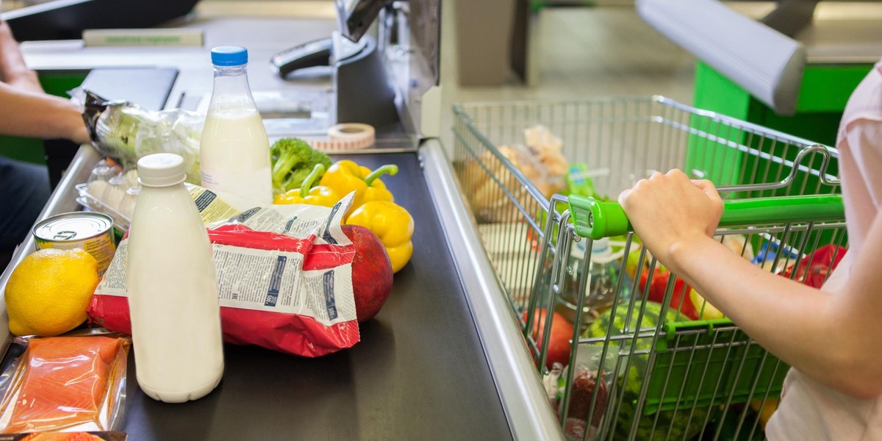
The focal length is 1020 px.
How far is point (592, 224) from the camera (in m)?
1.25
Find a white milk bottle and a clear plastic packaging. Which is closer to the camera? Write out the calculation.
White milk bottle: at (172, 287), depth ≈ 111.3 cm
Clear plastic packaging: at (142, 132), depth ≈ 163.8 cm
Depths: 111.3 < 163.8
Closer: white milk bottle
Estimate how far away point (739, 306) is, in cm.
112.9
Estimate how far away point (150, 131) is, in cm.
163.5
